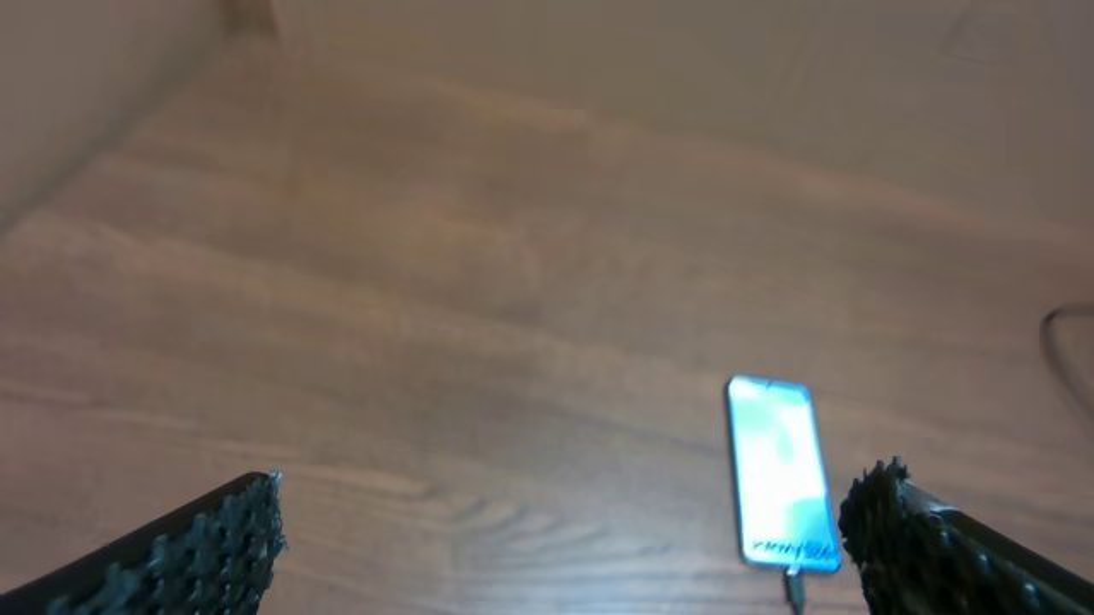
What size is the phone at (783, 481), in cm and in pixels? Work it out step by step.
Real size ≈ 15.9 cm
Endpoints: (774, 381), (791, 568)
Size in pixels = √((791 − 774)² + (568 − 381)²) = 188 px
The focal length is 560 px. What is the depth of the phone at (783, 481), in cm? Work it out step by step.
Depth = focal length × real size ÷ size in pixels = 560 × 15.9 ÷ 188 = 47.4 cm
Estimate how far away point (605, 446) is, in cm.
45.9
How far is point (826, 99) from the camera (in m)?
0.677
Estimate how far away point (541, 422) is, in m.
0.465
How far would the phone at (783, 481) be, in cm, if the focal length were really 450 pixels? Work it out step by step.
Depth = focal length × real size ÷ size in pixels = 450 × 15.9 ÷ 188 = 38.1 cm
